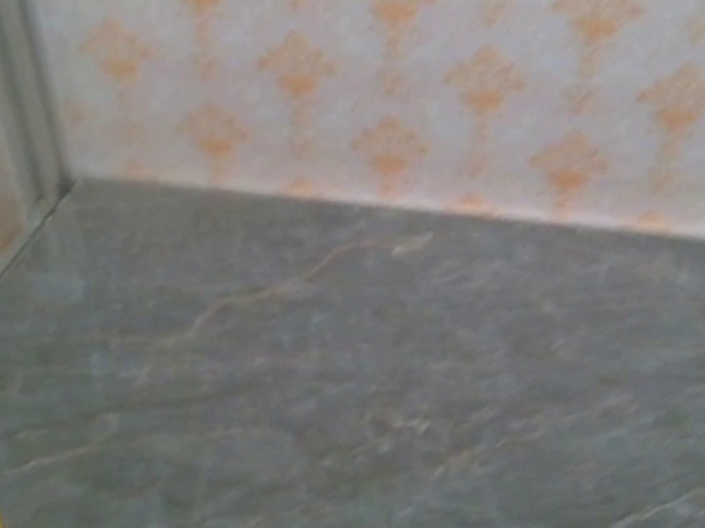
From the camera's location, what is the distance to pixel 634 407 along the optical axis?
466 mm

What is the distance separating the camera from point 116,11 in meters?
0.602

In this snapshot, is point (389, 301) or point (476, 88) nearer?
point (389, 301)

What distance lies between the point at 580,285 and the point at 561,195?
10.1 cm

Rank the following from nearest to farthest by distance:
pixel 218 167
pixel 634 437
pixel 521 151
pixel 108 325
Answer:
1. pixel 634 437
2. pixel 108 325
3. pixel 521 151
4. pixel 218 167

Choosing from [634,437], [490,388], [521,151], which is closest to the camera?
[634,437]

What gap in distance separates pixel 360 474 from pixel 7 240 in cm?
39.3

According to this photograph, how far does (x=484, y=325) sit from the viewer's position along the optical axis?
0.521m

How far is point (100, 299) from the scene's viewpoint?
54.2 cm

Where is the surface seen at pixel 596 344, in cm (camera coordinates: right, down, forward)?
(15.7, 5.1, 50.7)

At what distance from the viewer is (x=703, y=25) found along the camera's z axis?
1.749ft

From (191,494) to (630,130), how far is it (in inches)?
15.81

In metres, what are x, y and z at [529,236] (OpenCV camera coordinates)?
(0.134, -0.021, 0.601)

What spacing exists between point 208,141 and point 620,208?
1.102 ft

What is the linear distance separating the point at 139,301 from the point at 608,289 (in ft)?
1.054

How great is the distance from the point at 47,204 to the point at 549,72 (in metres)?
0.418

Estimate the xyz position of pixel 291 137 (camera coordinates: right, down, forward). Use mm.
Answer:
(-48, -102, 640)

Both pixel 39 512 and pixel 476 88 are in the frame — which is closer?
pixel 39 512

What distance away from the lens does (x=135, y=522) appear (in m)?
0.408

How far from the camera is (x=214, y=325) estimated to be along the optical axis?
52.2 centimetres

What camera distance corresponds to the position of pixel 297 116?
629 millimetres

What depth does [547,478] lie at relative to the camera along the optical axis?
42.7cm

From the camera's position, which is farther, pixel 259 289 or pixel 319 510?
pixel 259 289
